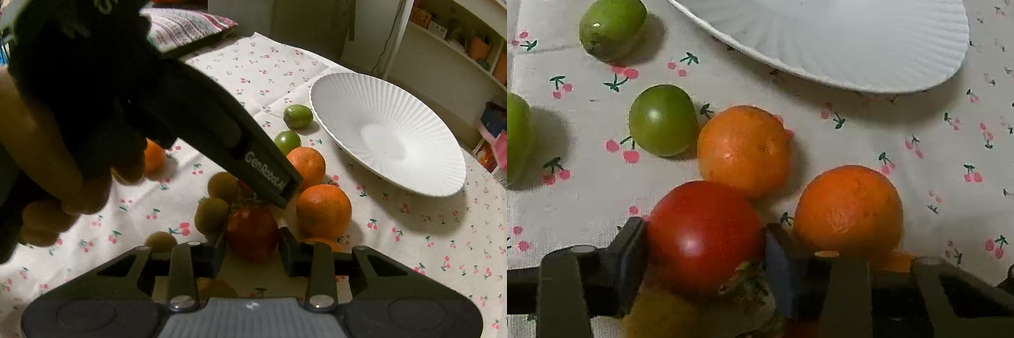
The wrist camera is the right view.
Tell me if the tomato near (703, 238) is wider than 5cm. Reply YES or NO. Answer: NO
